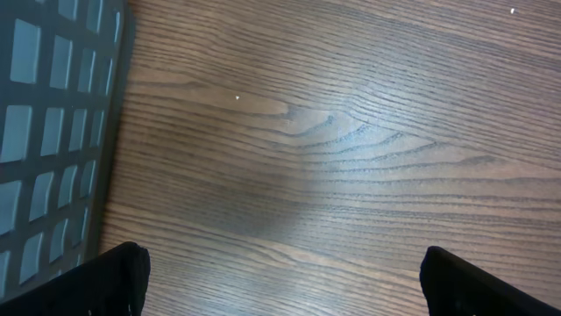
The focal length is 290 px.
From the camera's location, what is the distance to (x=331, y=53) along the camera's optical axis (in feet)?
0.789

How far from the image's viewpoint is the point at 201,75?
24.3cm

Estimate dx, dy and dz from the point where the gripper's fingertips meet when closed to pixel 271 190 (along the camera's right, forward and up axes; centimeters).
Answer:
(-0.8, 15.8, 0.5)

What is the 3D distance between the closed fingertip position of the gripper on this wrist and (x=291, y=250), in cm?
17.2

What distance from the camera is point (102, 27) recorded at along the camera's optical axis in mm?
181

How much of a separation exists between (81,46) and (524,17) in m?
0.331

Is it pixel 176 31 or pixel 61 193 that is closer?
pixel 61 193

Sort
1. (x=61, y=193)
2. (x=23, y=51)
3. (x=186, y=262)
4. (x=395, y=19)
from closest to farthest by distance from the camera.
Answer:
1. (x=23, y=51)
2. (x=61, y=193)
3. (x=395, y=19)
4. (x=186, y=262)

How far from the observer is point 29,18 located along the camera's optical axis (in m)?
0.125

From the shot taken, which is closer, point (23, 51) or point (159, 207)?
point (23, 51)

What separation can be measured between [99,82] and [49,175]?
6.9 centimetres

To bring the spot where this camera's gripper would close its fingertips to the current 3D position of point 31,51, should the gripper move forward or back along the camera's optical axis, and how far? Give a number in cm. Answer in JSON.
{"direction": "forward", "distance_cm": 3.4}

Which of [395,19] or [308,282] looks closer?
[395,19]

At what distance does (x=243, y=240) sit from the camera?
25.9 cm

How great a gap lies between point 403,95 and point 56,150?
25.2 cm

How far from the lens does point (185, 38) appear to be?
0.240 metres

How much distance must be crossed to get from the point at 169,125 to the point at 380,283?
0.785 ft

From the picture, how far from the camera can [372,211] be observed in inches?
10.03

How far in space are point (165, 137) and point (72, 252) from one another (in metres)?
0.109

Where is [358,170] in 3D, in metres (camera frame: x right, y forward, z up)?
(0.067, 0.251, -0.011)

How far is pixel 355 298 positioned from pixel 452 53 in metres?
0.233

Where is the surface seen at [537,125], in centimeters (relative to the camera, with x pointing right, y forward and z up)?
(22.3, 24.5, 2.9)

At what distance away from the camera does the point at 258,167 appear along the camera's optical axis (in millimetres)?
251

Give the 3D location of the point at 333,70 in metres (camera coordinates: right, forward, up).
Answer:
(0.044, 0.242, 0.075)

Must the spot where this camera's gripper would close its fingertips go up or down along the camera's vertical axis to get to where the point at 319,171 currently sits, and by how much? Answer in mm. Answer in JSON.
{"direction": "up", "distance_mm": 22}

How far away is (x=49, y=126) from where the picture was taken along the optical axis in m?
0.150

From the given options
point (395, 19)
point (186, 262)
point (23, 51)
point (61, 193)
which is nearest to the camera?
point (23, 51)
